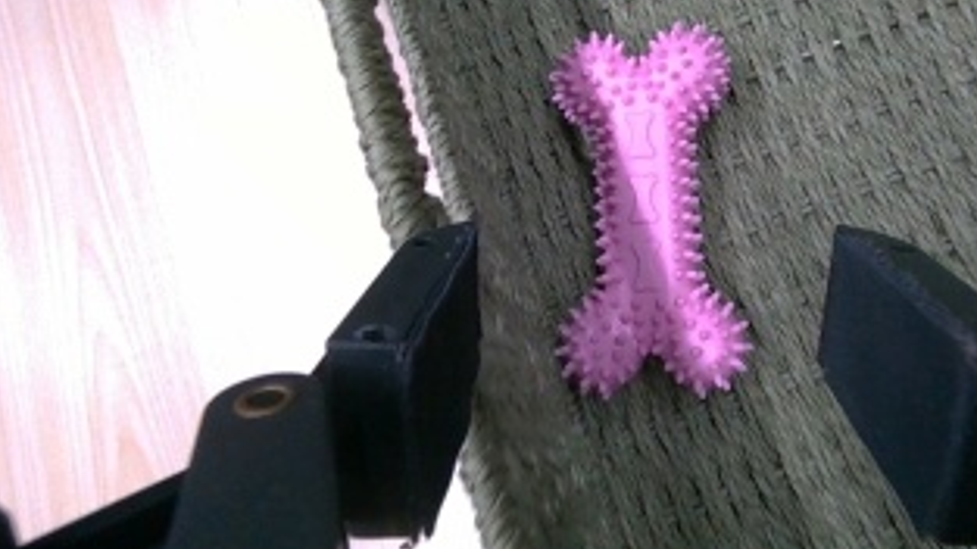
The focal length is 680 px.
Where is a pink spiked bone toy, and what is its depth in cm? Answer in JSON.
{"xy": [638, 101], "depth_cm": 21.5}
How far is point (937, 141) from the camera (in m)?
0.226
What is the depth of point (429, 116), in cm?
18.1
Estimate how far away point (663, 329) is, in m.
0.201
